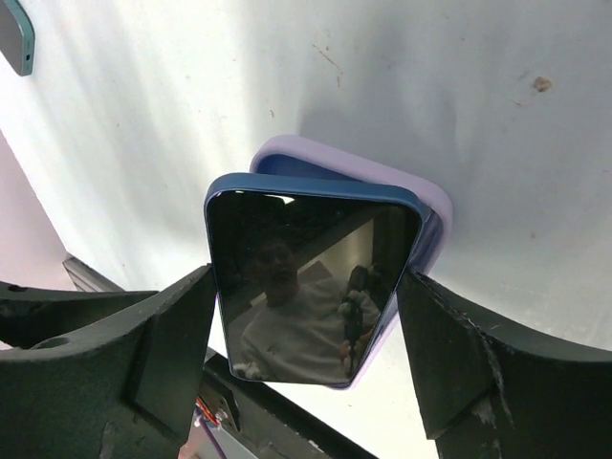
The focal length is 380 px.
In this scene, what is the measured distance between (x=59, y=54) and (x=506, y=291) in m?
0.32

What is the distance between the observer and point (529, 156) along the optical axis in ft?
0.37

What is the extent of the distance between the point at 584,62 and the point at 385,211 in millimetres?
63

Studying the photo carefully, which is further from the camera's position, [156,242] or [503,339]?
[156,242]

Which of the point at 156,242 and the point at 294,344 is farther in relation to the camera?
the point at 156,242

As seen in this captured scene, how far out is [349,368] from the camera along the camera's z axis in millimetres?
173

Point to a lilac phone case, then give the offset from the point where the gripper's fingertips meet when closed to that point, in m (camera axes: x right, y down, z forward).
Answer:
(435, 205), offset (0.047, -0.025, -0.020)

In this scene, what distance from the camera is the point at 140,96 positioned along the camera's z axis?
23.1cm

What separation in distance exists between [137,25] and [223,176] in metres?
0.14

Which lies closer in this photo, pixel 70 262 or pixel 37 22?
pixel 37 22

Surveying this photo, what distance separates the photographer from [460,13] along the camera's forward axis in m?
0.11

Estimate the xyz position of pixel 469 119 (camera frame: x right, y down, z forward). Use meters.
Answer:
(0.052, -0.034, 0.118)

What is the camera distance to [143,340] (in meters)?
0.09

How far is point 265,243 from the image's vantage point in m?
0.13

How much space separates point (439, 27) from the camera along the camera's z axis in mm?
111

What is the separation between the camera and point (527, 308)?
135 mm

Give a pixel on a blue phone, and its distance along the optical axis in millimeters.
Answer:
[297,249], 127 millimeters

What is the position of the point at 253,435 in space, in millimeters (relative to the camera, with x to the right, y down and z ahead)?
(-53, 220, 391)

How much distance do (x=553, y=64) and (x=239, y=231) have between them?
10.2 centimetres
